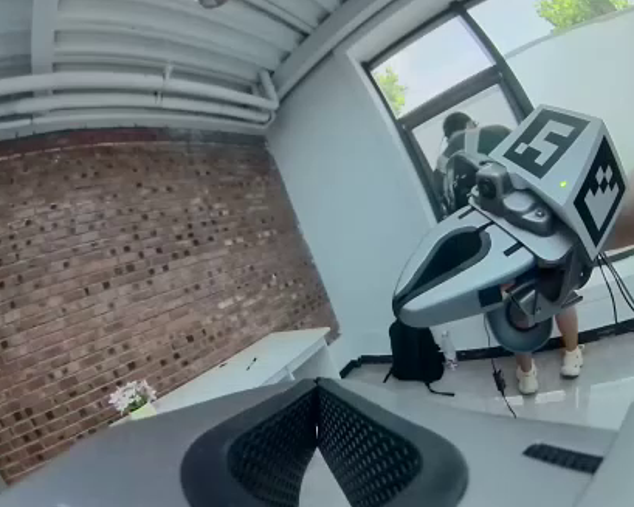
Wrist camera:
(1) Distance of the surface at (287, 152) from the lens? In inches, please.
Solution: 90.3 inches
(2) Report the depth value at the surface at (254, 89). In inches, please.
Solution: 81.6 inches
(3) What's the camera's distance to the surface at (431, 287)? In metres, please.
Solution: 0.163 metres
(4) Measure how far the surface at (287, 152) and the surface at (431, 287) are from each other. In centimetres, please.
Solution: 241.1 centimetres
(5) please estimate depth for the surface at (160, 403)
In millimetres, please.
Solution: 985 millimetres
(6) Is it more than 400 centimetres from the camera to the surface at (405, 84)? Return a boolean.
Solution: False
